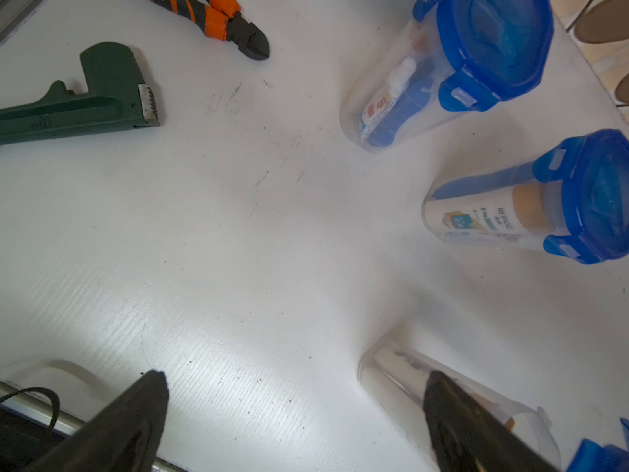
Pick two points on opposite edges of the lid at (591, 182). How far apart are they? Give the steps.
Real span: about 8.1 cm
Edges: (585, 136), (603, 260)
Span in pixels = sqrt((603 - 585)^2 + (260 - 136)^2) = 125 px
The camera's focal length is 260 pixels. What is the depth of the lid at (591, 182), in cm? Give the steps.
Depth = focal length * real span / span in pixels = 260 * 8.1 / 125 = 16.8 cm
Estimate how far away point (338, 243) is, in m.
0.280
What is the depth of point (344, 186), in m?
0.282
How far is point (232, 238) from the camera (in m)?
0.249
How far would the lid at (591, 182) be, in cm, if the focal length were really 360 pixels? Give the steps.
Depth = focal length * real span / span in pixels = 360 * 8.1 / 125 = 23.3 cm
